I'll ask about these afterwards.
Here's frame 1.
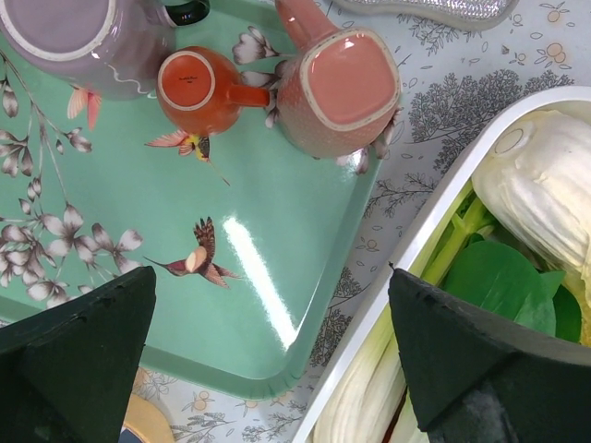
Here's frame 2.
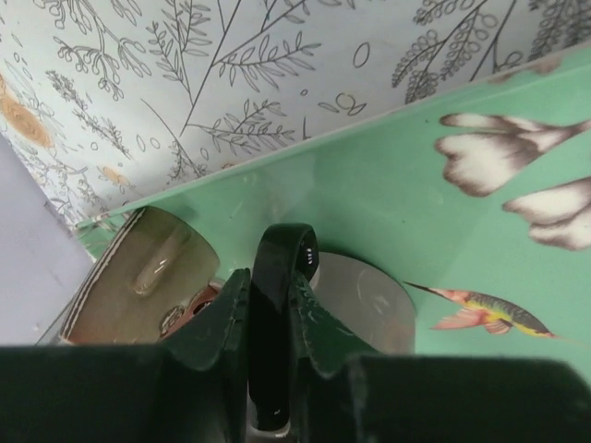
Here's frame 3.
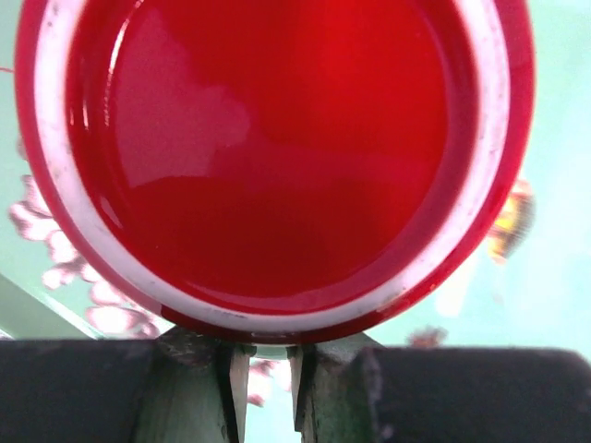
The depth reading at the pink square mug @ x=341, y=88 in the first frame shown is 213 millimetres.
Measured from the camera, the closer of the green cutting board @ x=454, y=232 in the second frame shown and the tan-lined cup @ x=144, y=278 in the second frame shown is the green cutting board.
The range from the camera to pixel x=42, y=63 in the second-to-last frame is 181 millimetres.
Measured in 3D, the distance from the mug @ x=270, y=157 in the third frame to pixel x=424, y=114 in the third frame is 34 millimetres.
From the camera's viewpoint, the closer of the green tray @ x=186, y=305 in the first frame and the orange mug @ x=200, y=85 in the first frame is the orange mug.
